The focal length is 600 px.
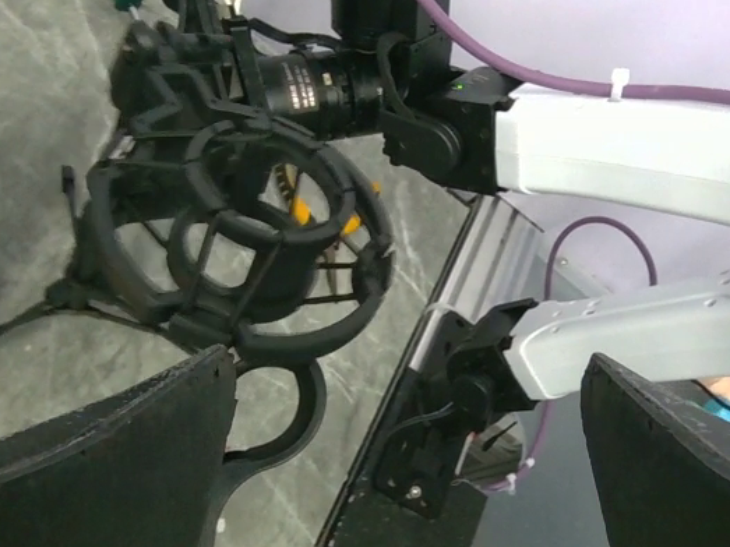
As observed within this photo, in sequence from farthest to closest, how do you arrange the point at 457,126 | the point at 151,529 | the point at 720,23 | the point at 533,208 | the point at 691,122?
the point at 533,208, the point at 720,23, the point at 457,126, the point at 691,122, the point at 151,529

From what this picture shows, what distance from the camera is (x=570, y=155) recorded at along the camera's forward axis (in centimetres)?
32.3

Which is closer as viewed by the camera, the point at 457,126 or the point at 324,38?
the point at 457,126

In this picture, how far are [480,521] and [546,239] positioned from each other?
14.35 inches

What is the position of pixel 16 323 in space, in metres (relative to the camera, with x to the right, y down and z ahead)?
(-0.240, 0.035, 0.443)

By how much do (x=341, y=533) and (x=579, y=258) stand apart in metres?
0.457

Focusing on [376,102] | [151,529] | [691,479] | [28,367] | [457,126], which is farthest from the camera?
[28,367]

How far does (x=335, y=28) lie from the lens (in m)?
0.377

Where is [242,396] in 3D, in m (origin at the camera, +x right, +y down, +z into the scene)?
(-0.096, 0.099, 0.491)

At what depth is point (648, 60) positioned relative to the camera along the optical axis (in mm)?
542

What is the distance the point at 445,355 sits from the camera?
23.21 inches

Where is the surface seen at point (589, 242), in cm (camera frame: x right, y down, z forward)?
(28.0, -3.9, 72.3)

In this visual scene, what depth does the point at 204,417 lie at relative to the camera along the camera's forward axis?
0.431 ft

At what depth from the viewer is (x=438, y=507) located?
51.9 centimetres

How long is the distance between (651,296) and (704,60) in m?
0.288

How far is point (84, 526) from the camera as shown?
88mm

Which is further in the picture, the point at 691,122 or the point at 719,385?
the point at 719,385

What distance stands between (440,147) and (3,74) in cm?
37.8

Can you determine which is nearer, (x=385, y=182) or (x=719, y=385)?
(x=385, y=182)

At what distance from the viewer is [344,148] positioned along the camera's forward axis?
651mm

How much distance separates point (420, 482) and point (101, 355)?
27.5 centimetres

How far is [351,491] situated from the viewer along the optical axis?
499mm

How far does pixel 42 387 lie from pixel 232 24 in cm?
27.4
